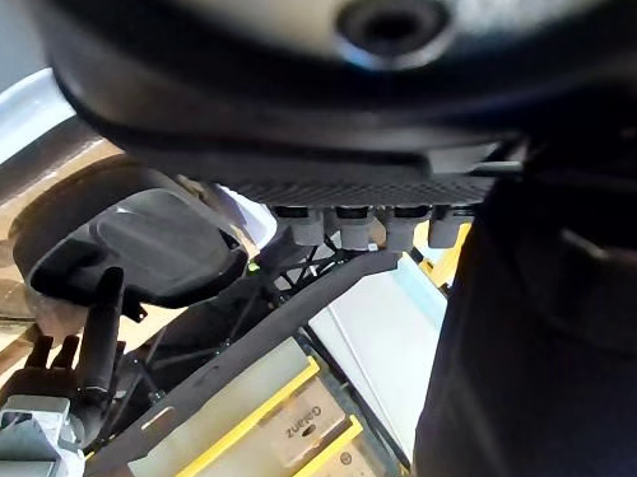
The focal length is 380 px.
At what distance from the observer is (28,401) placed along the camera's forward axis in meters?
0.327

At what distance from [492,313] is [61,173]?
0.329 m

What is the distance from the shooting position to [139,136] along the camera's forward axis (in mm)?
64

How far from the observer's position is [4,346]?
445mm

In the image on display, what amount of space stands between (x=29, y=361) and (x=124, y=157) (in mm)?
253

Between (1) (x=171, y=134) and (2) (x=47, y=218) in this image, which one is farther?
(2) (x=47, y=218)

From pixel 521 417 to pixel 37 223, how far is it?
1.186 ft

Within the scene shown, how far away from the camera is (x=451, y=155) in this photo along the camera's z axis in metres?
0.055

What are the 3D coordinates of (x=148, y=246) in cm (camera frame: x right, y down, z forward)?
(-18.0, 1.1, 43.7)

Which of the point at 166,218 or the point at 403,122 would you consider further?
the point at 166,218

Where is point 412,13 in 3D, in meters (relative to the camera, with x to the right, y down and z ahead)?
(0.011, -0.026, 0.046)

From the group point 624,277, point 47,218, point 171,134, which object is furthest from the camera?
point 47,218

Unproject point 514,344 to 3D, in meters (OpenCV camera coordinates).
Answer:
(0.026, 0.014, 0.048)

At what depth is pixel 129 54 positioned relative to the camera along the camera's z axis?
0.170 ft

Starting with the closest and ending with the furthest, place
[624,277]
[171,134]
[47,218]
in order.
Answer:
[624,277], [171,134], [47,218]

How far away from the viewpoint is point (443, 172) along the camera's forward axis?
0.058 metres

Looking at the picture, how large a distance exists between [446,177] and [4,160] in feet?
1.045

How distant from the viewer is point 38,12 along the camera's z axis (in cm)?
5.2

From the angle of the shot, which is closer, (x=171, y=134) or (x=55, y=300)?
(x=171, y=134)

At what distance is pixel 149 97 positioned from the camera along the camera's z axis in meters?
0.056

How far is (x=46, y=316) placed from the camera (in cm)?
42.0

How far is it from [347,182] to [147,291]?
0.472 meters
